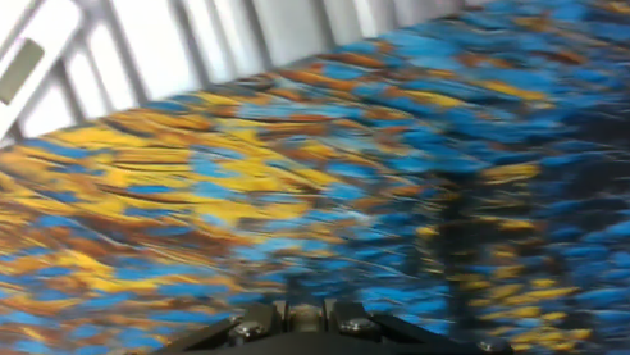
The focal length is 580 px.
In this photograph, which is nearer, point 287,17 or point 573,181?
point 287,17

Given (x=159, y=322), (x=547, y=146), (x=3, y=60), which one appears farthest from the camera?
(x=159, y=322)

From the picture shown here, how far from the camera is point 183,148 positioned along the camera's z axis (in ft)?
1.15

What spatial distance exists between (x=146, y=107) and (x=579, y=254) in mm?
282

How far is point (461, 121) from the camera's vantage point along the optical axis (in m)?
0.35

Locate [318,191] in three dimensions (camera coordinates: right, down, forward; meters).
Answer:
(0.002, 0.009, 0.356)

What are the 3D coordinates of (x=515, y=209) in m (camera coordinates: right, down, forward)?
(0.124, 0.020, 0.360)

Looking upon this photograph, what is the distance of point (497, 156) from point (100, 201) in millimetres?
244

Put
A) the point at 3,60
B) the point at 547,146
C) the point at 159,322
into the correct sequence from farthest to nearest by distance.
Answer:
the point at 159,322, the point at 547,146, the point at 3,60

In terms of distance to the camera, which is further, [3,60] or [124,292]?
[124,292]

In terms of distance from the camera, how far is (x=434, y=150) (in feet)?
1.15

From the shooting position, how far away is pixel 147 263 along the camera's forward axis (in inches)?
14.45

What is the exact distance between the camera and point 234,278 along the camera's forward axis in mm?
370

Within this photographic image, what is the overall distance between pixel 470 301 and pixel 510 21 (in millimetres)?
176

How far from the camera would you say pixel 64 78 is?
340 millimetres

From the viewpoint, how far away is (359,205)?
359mm

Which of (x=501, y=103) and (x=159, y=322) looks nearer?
(x=501, y=103)

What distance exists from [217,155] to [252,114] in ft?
0.11

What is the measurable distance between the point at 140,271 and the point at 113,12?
0.16 meters

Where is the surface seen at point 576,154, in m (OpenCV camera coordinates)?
(0.159, -0.014, 0.352)

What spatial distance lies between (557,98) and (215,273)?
235mm

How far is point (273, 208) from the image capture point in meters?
0.36

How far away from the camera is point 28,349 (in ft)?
1.25
